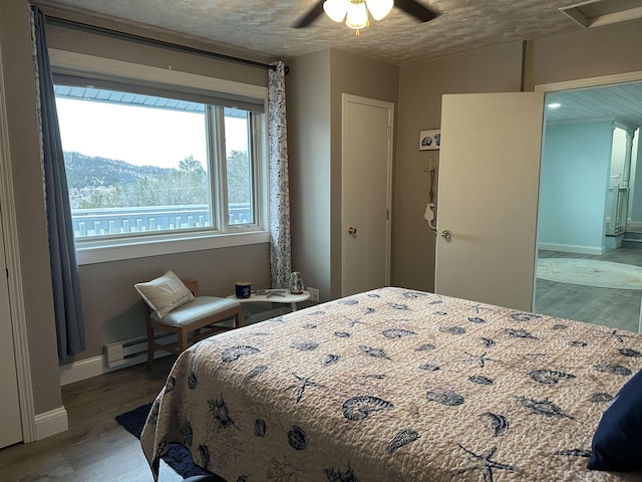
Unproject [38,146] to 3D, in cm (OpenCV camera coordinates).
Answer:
(-147, -49, 233)

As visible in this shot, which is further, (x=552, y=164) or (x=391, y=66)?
(x=552, y=164)

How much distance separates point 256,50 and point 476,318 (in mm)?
2883

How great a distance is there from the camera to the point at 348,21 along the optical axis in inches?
88.8

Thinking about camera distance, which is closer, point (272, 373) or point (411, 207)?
point (272, 373)

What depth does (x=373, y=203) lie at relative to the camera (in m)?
4.27

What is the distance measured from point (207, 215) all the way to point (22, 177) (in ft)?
5.44

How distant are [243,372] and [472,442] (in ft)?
2.54

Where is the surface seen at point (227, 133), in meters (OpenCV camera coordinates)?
(-0.81, -0.93, 3.87)

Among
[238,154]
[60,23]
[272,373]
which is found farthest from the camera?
[238,154]

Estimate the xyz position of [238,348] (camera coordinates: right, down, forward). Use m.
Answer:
(-0.31, 0.41, 1.70)

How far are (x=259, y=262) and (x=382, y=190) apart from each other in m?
1.38

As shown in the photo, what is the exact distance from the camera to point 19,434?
2359 mm

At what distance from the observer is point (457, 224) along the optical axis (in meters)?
3.79

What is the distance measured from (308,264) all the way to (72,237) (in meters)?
1.93

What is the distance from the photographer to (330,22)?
3084 millimetres

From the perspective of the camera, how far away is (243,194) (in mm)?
4062

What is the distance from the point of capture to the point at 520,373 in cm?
148

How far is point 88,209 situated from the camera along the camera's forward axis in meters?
3.14

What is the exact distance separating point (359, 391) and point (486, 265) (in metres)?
2.69

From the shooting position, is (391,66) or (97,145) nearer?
(97,145)

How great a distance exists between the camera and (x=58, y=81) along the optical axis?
2834 millimetres

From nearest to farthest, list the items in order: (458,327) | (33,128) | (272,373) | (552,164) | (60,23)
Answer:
(272,373), (458,327), (33,128), (60,23), (552,164)
